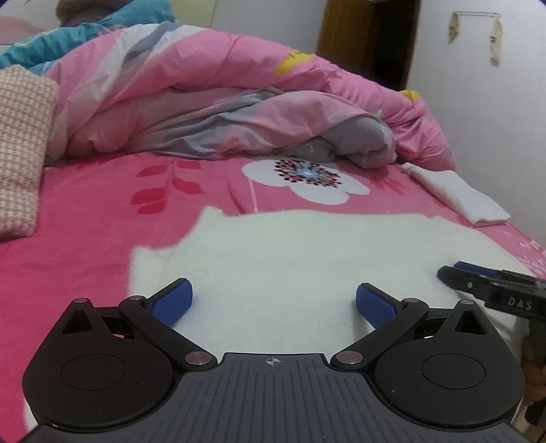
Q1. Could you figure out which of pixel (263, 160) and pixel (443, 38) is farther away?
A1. Pixel (443, 38).

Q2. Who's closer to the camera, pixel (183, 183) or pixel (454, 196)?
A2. Pixel (183, 183).

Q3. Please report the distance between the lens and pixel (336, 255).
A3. Around 207 mm.

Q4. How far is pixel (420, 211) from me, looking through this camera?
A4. Around 451 mm.

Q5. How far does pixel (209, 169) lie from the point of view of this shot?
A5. Around 432 mm.

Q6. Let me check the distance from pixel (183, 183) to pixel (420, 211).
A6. Around 439 mm.

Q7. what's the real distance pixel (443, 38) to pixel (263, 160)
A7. Around 2015 mm.

